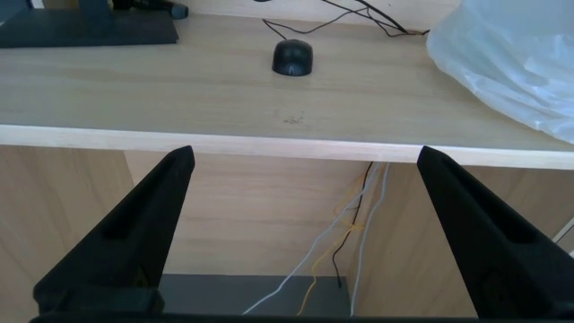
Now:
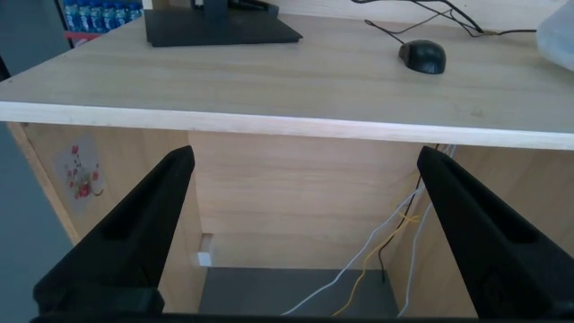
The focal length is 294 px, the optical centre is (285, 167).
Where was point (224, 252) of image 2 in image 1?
[174, 255]
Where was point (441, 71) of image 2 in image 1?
[306, 73]
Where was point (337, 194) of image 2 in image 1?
[280, 198]
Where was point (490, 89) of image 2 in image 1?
[345, 93]
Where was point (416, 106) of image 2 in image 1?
[232, 113]
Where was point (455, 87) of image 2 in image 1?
[305, 91]
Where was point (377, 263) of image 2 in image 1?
[331, 268]
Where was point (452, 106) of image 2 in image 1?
[276, 112]
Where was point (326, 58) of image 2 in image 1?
[188, 60]
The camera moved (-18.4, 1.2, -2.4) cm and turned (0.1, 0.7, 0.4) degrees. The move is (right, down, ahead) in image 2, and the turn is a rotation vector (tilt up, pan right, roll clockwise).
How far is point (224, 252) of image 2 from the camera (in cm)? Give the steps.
Match in image 1: (174, 255)
Lens distortion: small
Corrected for the turn = (174, 255) rotated by (-0.1, -0.7, -0.4) degrees = (170, 257)
Disparity in x = 170 − 224 = -54 px
Pixels from centre = 170 − 285 = -115 px
Depth = (focal length × move right − pixels from centre × move ahead) / disparity = (294 × (-18.4) − (-115) × (-2.4)) / (-54) = (-5409.6 − 276) / (-54) = -5685.6 / (-54) = 105.3 cm
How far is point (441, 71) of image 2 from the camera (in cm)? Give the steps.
Match in image 1: (306, 73)
Lens distortion: small
Corrected for the turn = (306, 73) rotated by (-0.1, -0.7, -0.4) degrees = (302, 74)
Disparity in x = 302 − 441 = -139 px
Pixels from centre = 302 − 285 = 17 px
Depth = (focal length × move right − pixels from centre × move ahead) / disparity = (294 × (-18.4) − 17 × (-2.4)) / (-139) = (-5409.6 − (-40.8)) / (-139) = -5368.8 / (-139) = 38.6 cm
